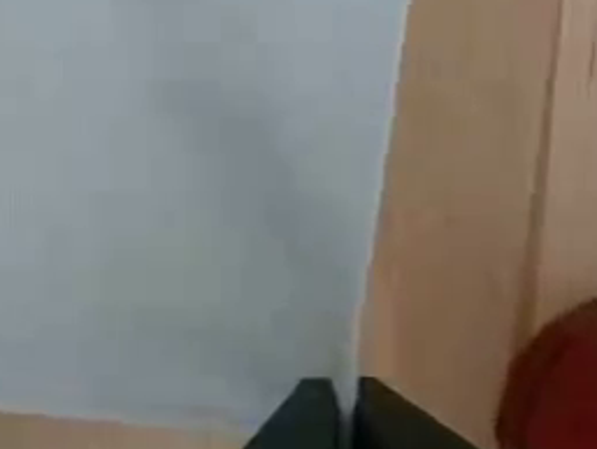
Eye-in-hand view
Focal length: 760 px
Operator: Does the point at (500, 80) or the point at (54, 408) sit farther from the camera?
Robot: the point at (500, 80)
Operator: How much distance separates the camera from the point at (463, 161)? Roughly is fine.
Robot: 191 mm
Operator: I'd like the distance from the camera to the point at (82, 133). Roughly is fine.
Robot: 151 mm
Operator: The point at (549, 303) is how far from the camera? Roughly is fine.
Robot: 211 mm
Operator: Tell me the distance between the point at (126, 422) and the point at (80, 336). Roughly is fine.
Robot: 24 mm
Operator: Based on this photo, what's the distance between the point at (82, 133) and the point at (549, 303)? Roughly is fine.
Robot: 134 mm
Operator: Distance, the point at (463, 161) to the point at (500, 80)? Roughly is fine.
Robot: 22 mm
